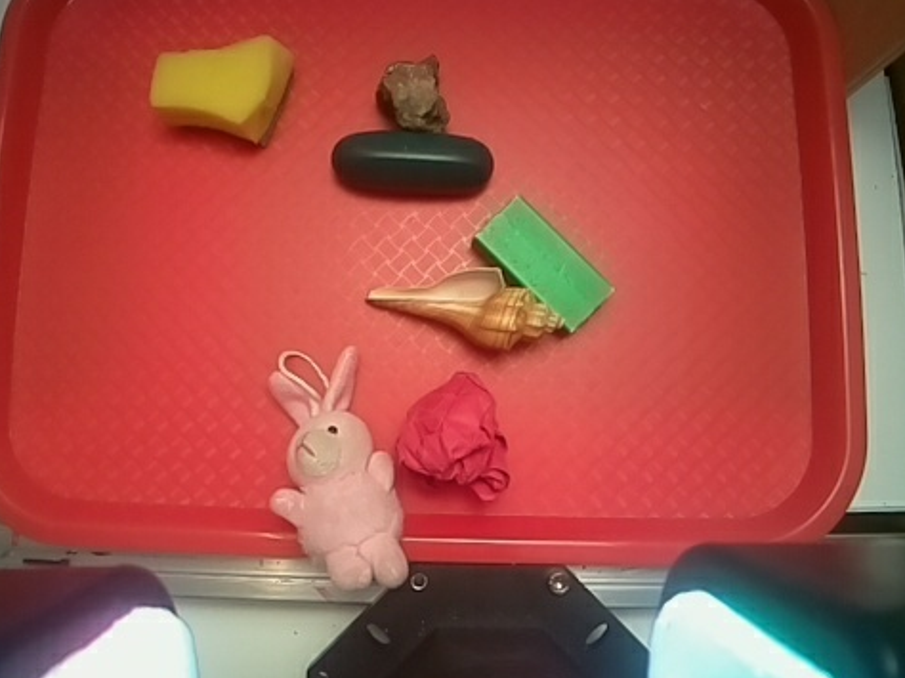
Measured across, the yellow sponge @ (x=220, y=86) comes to 4cm.
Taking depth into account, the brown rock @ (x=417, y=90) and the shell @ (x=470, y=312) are 10cm apart.
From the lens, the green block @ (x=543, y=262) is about 28cm away.
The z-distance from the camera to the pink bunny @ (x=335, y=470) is 26cm.
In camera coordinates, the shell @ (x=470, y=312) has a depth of 27cm.
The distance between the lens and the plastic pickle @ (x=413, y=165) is 28cm.
